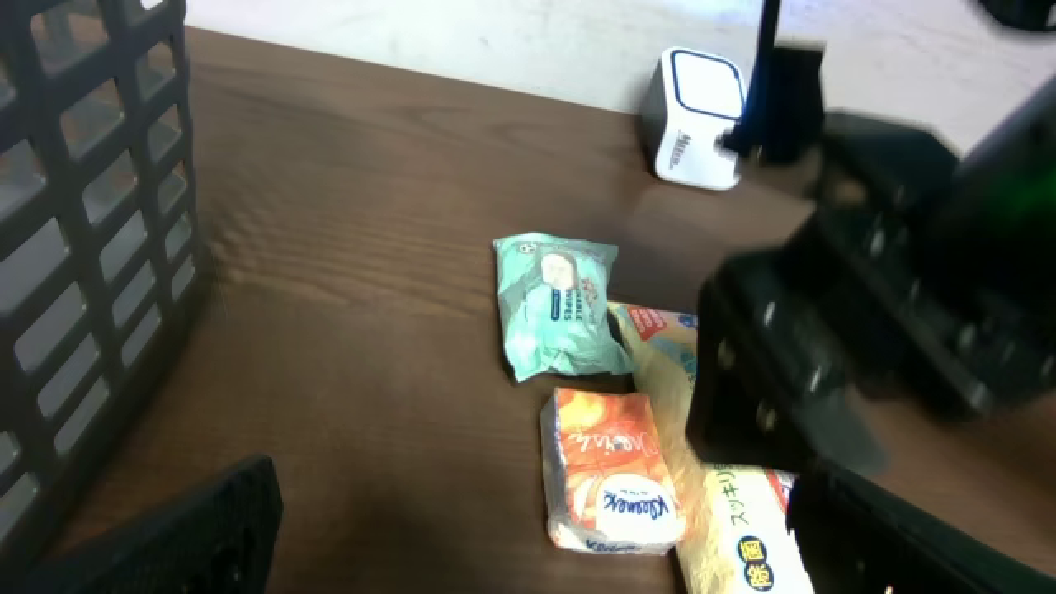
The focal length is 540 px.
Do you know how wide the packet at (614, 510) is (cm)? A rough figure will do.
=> 6 centimeters
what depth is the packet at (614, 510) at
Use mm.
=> 225 millimeters
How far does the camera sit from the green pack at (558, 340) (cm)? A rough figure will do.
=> 29 centimeters
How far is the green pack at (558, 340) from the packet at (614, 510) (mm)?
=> 97 millimeters
